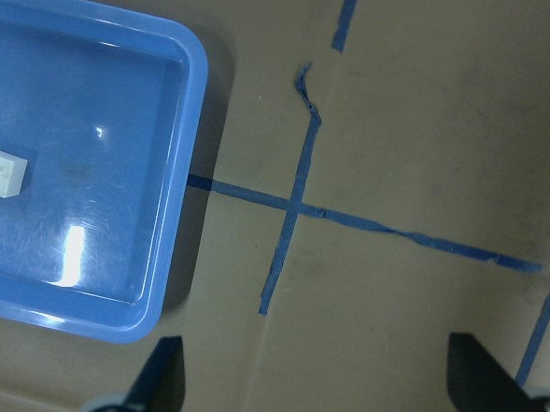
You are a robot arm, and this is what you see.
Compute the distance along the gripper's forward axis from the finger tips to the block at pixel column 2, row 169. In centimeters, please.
20.2 cm
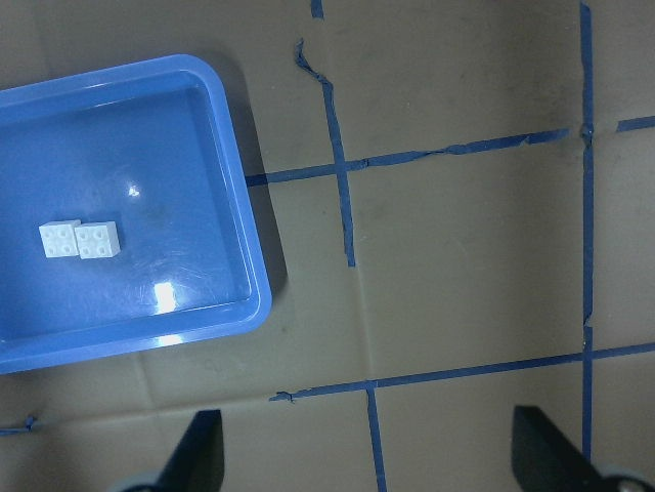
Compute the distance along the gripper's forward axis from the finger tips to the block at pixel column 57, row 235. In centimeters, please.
30.5 cm
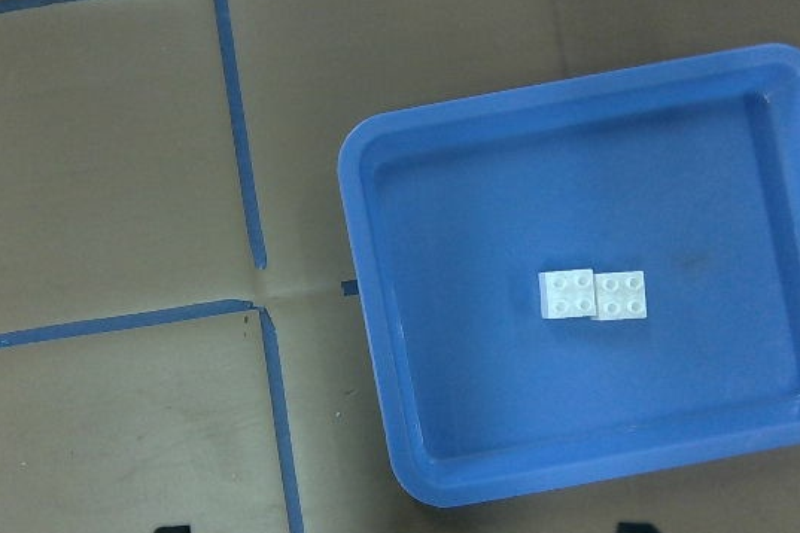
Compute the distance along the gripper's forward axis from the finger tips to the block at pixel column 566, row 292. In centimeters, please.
31.2 cm
